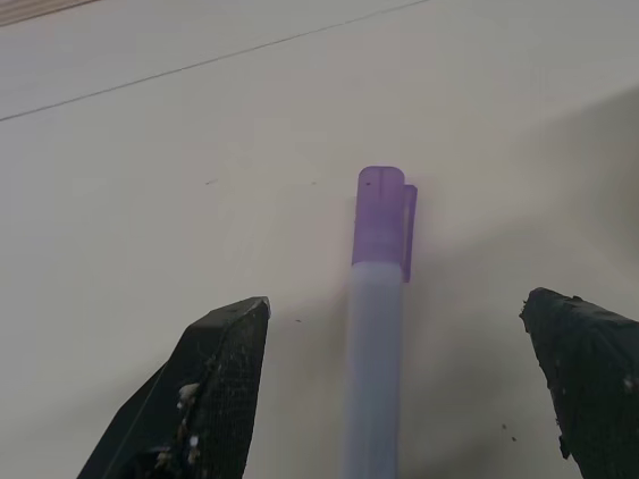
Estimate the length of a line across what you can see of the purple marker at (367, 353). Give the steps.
Real size: about 1.6 cm
Endpoints: (347, 352), (401, 356)
Apparent size = sqrt((401 - 347)^2 + (356 - 352)^2) = 54 px
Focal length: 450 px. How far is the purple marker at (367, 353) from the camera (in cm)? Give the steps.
Distance = focal length * real size / apparent size = 450 * 1.6 / 54 = 13.3 cm
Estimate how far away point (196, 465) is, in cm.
6.3
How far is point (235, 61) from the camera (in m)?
0.222
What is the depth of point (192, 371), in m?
0.067
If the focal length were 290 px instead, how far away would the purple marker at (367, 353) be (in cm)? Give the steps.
Distance = focal length * real size / apparent size = 290 * 1.6 / 54 = 8.6 cm
